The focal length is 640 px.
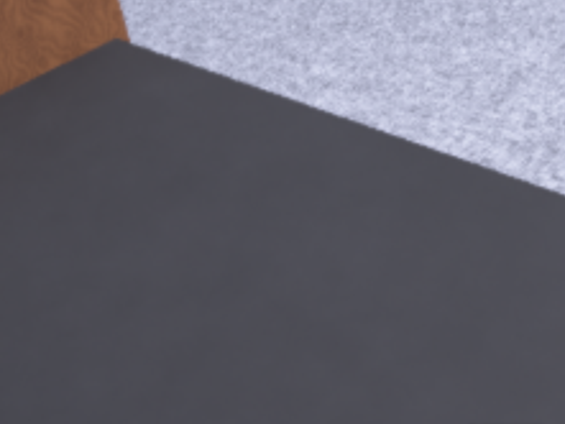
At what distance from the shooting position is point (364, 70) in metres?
2.064

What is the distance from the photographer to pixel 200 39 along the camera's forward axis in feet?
8.086

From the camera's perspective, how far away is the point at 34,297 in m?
0.293

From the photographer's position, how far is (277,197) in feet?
1.092

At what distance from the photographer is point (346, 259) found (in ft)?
0.949

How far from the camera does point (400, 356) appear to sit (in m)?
0.242

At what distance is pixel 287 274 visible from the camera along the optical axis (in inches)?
11.24

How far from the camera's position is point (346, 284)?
27.6 cm
